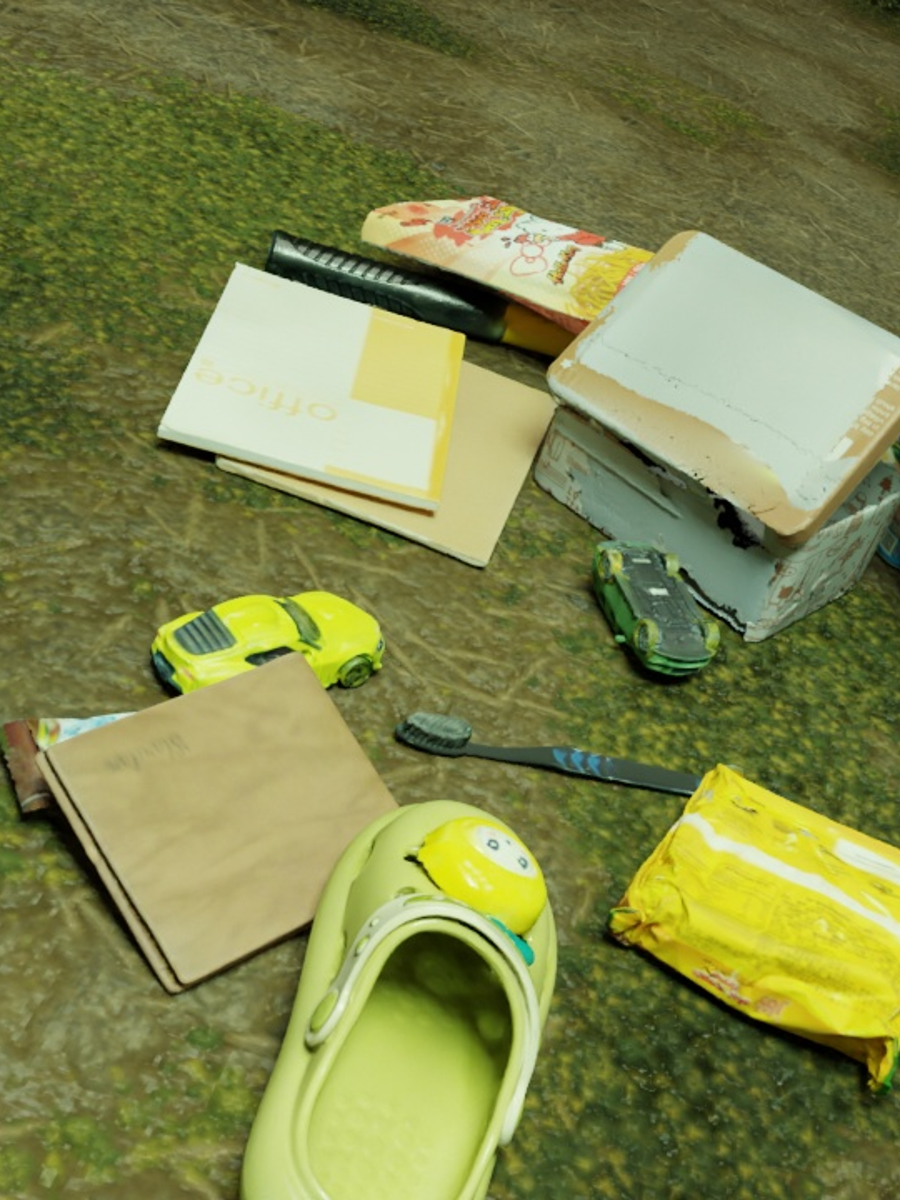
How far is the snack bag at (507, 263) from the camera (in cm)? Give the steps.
Opposite edges: (370, 211), (616, 294)
Physical size ≈ 16.6 cm
Apparent size = √((616 - 370)² + (294 - 211)²) = 260 px
Focal length ≈ 1530 px
Depth = focal length × physical size / apparent size = 1530 × 16.6 / 260 = 97.7 cm
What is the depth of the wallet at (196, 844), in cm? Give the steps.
Opposite edges: (101, 878), (354, 736)
Physical size ≈ 10.7 cm
Apparent size = √((354 - 101)² + (878 - 736)²) = 290 px
Depth = focal length × physical size / apparent size = 1530 × 10.7 / 290 = 56.5 cm
